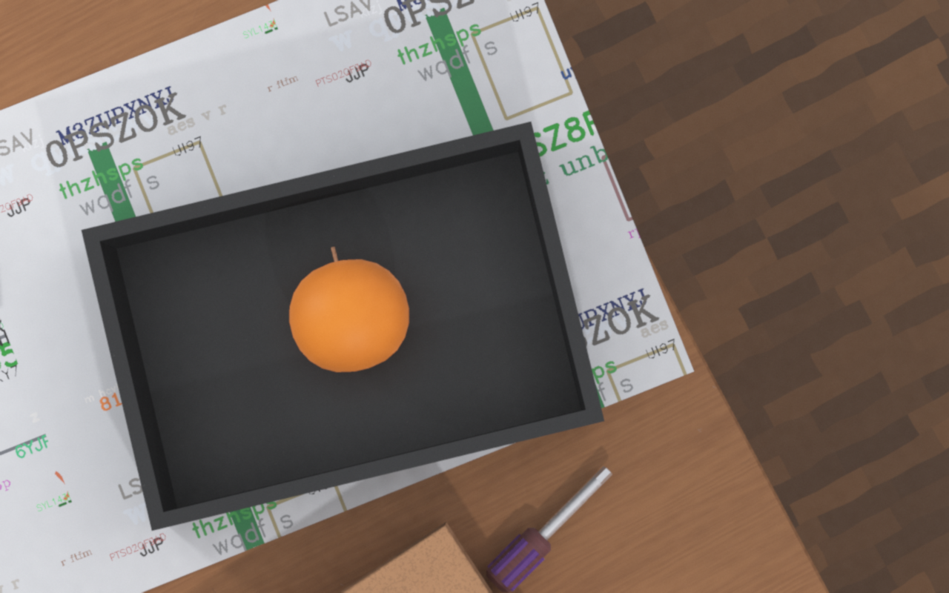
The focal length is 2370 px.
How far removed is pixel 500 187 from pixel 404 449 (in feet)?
0.620

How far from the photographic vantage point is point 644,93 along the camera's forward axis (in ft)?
8.128

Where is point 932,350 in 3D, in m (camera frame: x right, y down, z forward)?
(0.476, 0.056, 2.464)

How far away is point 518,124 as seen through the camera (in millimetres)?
1537

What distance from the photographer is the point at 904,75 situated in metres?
2.478

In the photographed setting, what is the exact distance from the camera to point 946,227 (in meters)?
2.470

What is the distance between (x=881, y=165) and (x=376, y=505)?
1039mm

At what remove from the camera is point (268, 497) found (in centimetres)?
152.5

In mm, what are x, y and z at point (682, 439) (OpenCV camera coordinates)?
(141, 97, 1603)

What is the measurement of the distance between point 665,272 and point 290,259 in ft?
3.025

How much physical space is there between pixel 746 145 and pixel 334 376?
3.200ft

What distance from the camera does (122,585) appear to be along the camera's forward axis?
5.241 feet

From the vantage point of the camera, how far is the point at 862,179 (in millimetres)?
2473

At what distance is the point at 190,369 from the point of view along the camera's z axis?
1602 mm

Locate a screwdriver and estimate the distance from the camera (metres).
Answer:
(536,541), 1.577 metres
